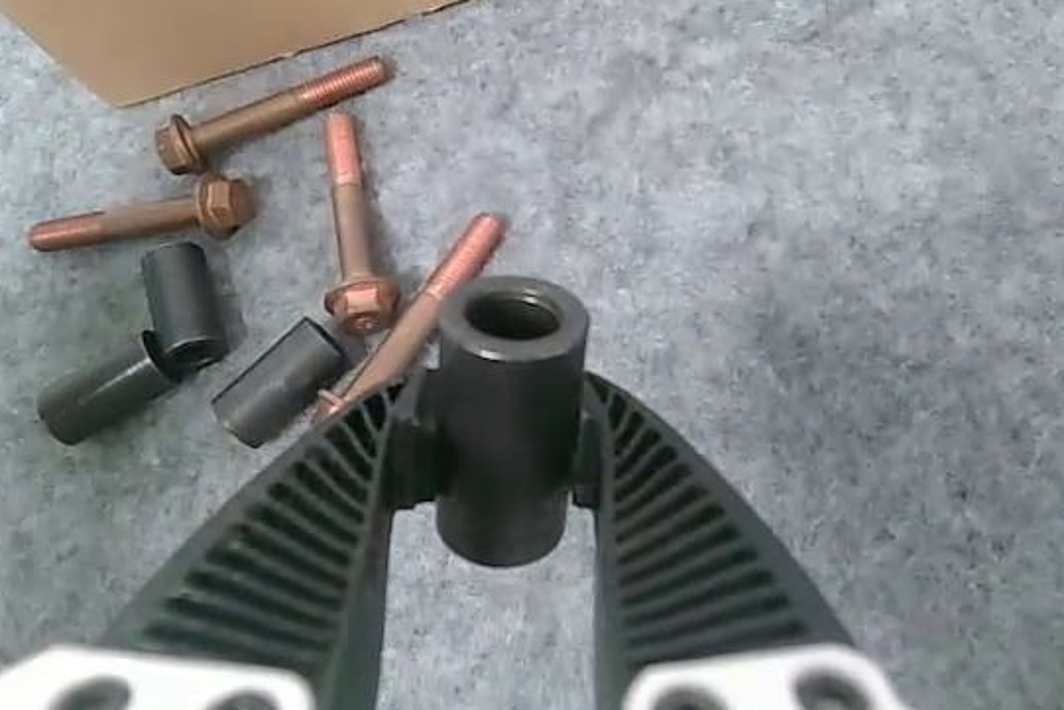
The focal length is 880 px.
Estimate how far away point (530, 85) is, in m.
0.28
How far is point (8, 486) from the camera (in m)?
0.26
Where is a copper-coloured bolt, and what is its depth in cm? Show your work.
Location: (185, 146)
Edges: (157, 152), (365, 91)
Span in pixels = sqrt((365 - 157)^2 + (152 - 91)^2) = 217 px
Real span ≈ 6.7 cm
Depth = focal length * real span / span in pixels = 880 * 6.7 / 217 = 27.2 cm
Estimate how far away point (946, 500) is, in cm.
20.7
